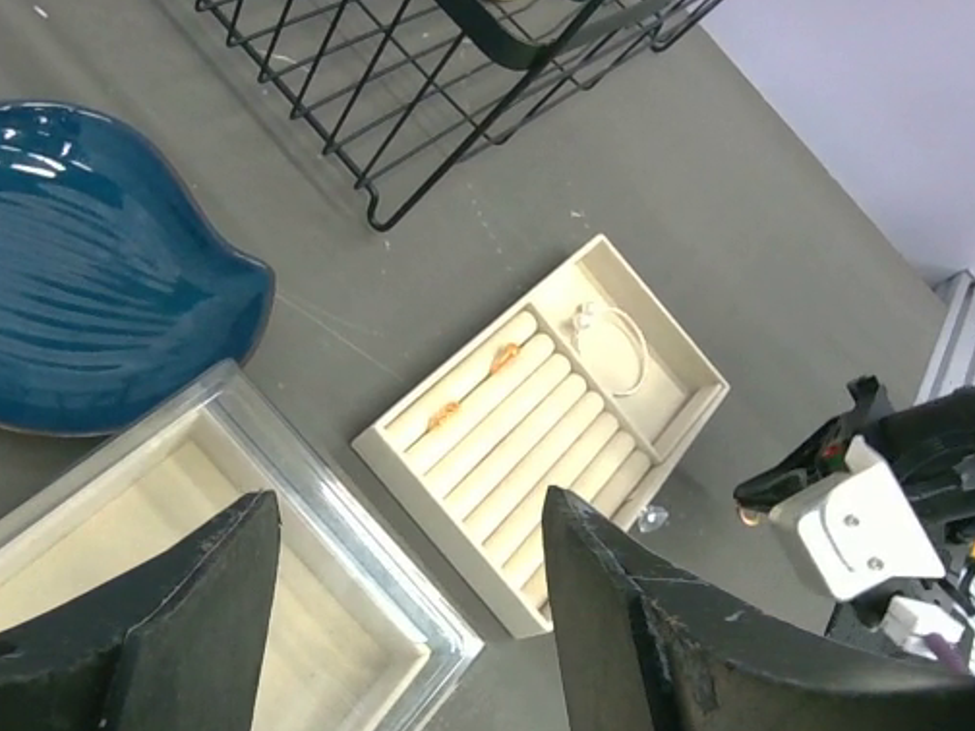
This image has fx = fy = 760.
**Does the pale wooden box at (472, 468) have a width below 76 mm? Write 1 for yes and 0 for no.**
0

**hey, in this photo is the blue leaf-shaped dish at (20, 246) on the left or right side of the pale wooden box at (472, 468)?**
left

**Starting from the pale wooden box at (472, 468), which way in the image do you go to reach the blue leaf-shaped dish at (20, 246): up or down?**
up

